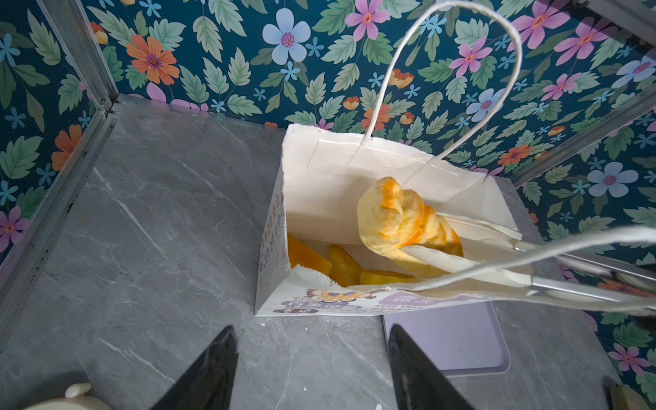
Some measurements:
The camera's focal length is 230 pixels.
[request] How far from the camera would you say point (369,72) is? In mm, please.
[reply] 487 millimeters.
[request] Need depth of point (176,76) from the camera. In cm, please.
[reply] 47.3 centimeters.
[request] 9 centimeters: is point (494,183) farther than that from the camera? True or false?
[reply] True.
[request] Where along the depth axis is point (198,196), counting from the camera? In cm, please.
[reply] 42.0 centimeters.
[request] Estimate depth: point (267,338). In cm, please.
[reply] 35.0 centimeters.
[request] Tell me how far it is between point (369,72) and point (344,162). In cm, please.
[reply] 35.6 centimeters.
